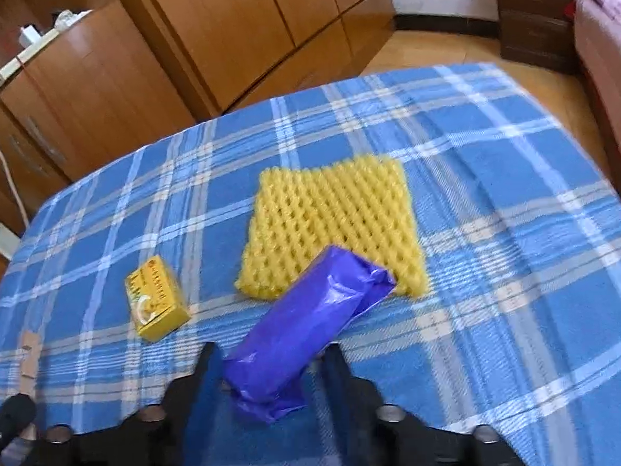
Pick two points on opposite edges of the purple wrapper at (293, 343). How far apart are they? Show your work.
Real span ≈ 7.1 cm
Edge pixels: (242, 411), (360, 257)
Span in the image = √((360 − 242)² + (411 − 257)²) = 194 px
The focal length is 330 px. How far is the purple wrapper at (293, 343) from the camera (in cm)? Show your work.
Depth = focal length × real span / span in the image = 330 × 7.1 / 194 = 12.1 cm
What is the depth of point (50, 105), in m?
0.508
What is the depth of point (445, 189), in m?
0.152
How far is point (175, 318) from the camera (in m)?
0.159
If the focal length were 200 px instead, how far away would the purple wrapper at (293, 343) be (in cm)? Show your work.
Depth = focal length × real span / span in the image = 200 × 7.1 / 194 = 7.3 cm
